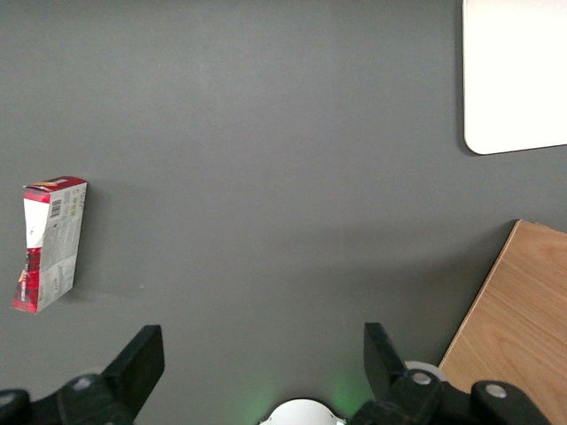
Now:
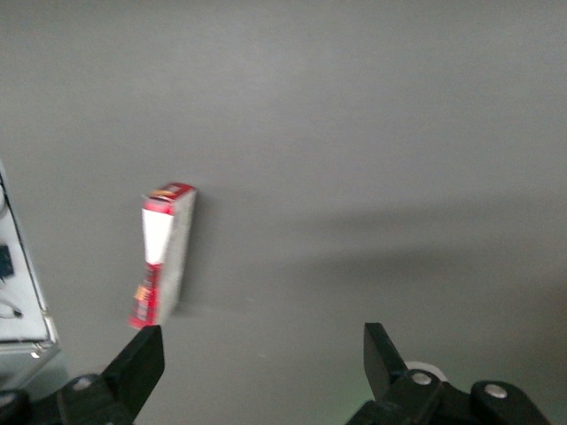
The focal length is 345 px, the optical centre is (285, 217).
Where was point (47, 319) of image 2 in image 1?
out of view
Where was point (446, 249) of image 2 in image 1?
[313, 241]
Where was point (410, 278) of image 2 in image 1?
[283, 267]
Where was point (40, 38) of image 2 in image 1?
out of view
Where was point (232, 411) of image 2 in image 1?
hidden
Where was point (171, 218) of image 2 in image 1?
[49, 206]
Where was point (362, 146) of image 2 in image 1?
[235, 148]
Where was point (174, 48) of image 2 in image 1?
[61, 52]
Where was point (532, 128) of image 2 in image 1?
[378, 138]
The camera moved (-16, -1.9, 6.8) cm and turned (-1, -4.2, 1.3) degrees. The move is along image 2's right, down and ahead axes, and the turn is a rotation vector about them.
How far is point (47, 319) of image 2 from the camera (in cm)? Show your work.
In image 1: out of view, so can't triangulate
Estimated depth: about 64.9 cm
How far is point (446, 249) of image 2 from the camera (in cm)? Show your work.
In image 1: (313, 241)
Lens distortion: small
With the camera's turn undone = (313, 241) rotated by (1, 4.2, -1.3) degrees = (339, 234)
Shift in x = 339 - 446 = -107 px
Pixels from centre = 339 - 285 = 54 px
Depth = (focal length * move right - pixels from centre * move ahead) / shift = (345 * (-16) - 54 * 6.8) / (-107) = (-5520 - 367.2) / (-107) = -5887.2 / (-107) = 55.0 cm
